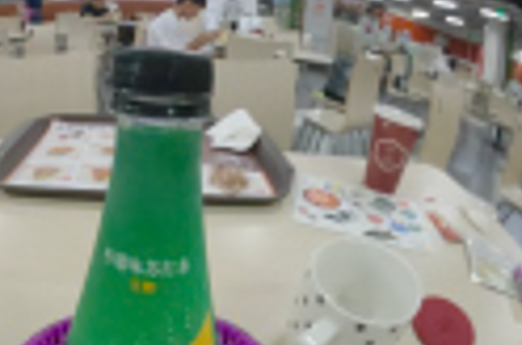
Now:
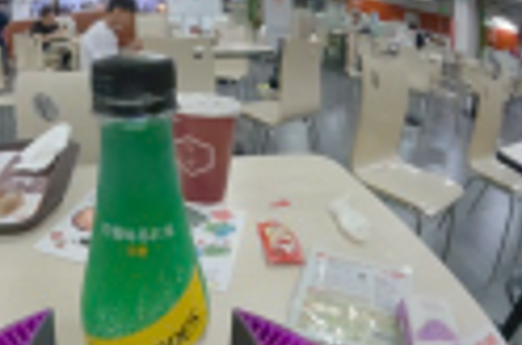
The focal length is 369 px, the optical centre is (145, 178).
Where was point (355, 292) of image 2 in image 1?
[493, 260]
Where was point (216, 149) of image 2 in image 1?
[407, 152]
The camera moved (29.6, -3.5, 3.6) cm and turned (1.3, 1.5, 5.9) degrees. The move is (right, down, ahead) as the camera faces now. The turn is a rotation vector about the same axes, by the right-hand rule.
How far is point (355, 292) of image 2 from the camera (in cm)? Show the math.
Same point in image 1: (493, 260)
Lens distortion: too large to triangulate
Depth ≈ 29.4 cm
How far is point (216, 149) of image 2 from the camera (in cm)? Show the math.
Same point in image 1: (407, 152)
Lens distortion: too large to triangulate
Depth ≈ 43.1 cm
